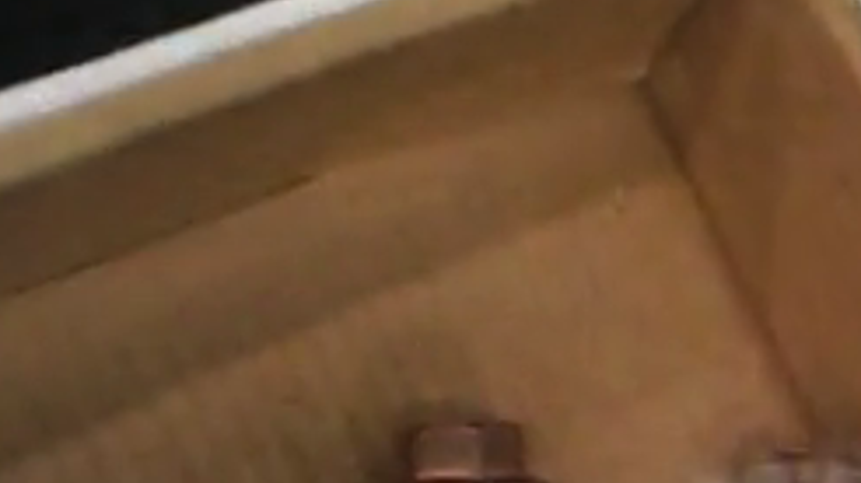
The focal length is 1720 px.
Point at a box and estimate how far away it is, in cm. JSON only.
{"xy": [54, 404], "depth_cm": 20.4}
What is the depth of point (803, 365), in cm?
22.7
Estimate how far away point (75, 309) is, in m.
0.206
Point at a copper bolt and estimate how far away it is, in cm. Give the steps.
Pixel: (467, 460)
Endpoints: (411, 480), (530, 469)
Apparent span = sqrt((530 - 411)^2 + (480 - 469)^2) = 120 px
Real span ≈ 1.5 cm
Depth = focal length * real span / apparent span = 1720 * 1.5 / 120 = 21.5 cm
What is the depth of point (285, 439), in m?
0.213
